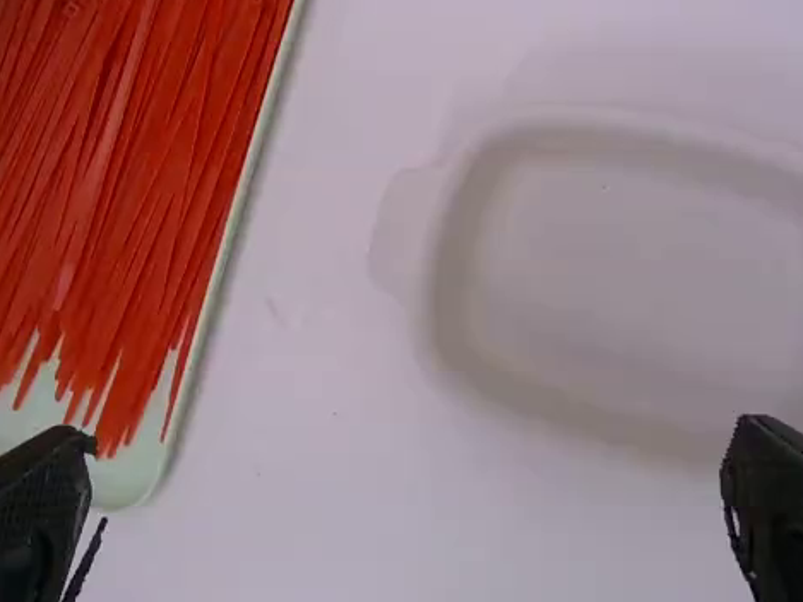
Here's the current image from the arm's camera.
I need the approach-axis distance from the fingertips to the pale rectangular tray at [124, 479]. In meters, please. 0.190 m
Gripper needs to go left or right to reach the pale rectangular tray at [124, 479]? left
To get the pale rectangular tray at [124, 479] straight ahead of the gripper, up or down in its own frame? down
